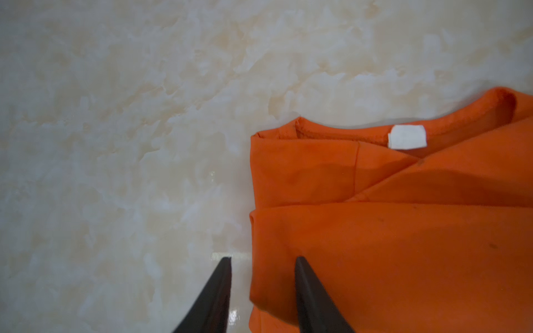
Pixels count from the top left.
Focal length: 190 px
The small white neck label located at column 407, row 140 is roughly 1.8 centimeters across.
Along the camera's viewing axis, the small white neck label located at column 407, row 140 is 14.3 centimeters out.
